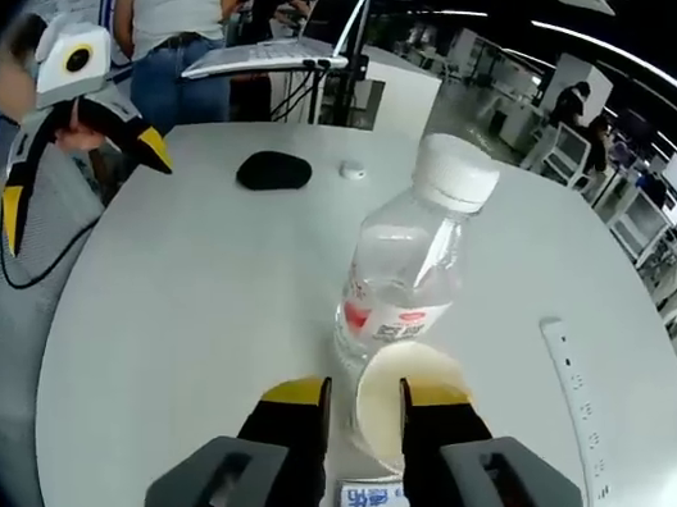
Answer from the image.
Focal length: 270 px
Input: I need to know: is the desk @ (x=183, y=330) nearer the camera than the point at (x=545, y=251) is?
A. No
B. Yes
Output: B. Yes
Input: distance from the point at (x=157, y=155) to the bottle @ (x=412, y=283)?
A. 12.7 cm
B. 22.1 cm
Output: B. 22.1 cm
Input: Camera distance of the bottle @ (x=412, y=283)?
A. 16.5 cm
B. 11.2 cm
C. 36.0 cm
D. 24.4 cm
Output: B. 11.2 cm
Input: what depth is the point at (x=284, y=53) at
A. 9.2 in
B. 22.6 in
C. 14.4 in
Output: C. 14.4 in
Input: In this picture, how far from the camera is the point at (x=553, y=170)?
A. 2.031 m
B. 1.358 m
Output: A. 2.031 m
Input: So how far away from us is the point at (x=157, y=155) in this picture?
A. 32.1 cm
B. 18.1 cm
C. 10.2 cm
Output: B. 18.1 cm
